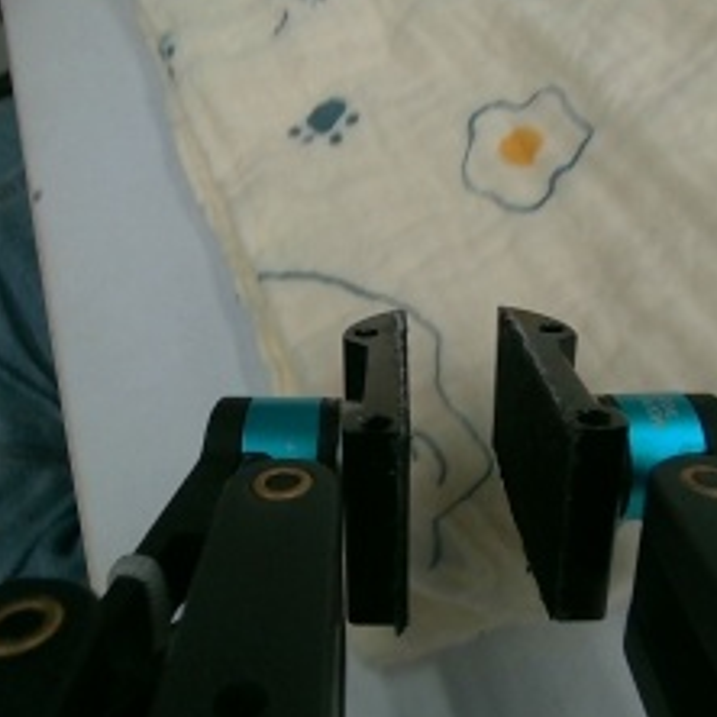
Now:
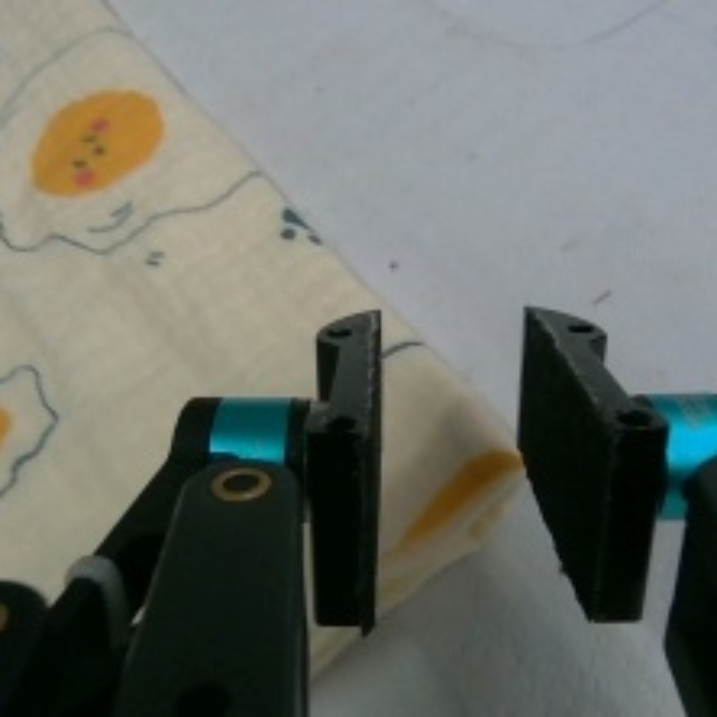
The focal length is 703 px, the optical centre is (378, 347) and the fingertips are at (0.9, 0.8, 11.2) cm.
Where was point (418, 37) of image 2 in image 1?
out of view
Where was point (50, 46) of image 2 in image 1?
out of view
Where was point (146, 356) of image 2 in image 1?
[679, 58]
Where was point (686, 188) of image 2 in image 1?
out of view
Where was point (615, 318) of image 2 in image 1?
out of view
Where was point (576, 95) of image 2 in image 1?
out of view
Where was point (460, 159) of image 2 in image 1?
out of view
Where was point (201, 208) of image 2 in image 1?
out of view
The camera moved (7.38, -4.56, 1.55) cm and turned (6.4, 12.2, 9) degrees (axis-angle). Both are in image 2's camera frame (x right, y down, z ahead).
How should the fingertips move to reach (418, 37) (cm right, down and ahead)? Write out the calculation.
In image 1: out of view, so can't triangulate
Estimated depth ≈ 19.2 cm
Right of the camera = (x − centre x) × depth / focal length = (418 − 378) × 19.2 / 703 = 1.1 cm
Down from the camera = (y − centre y) × depth / focal length = (37 − 347) × 19.2 / 703 = -8.5 cm
From the fingertips = (right, down, depth) − fingertips = (1.1, -8.5, 19.2) − (0.9, 0.8, 11.2) = (0.2, -9.3, 8.0) cm
Is that point where the fingertips would close? no
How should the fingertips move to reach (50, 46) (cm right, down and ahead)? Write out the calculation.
In image 1: out of view, so can't triangulate
Estimated depth ≈ 21.5 cm
Right of the camera = (x − centre x) × depth / focal length = (50 − 378) × 21.5 / 703 = -10.0 cm
Down from the camera = (y − centre y) × depth / focal length = (46 − 347) × 21.5 / 703 = -9.2 cm
From the fingertips = (right, down, depth) − fingertips = (-10.0, -9.2, 21.5) − (0.9, 0.8, 11.2) = (-10.9, -10.0, 10.3) cm
Is that point where the fingertips would close? no
